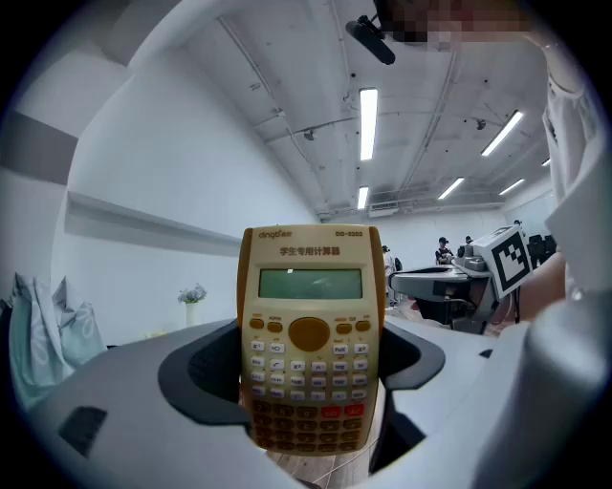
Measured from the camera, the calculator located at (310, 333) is 3.0 in away.
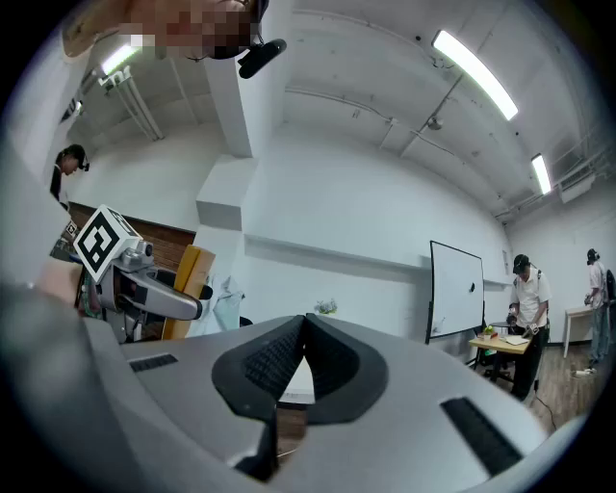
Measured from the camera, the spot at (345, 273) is 51.5 in away.
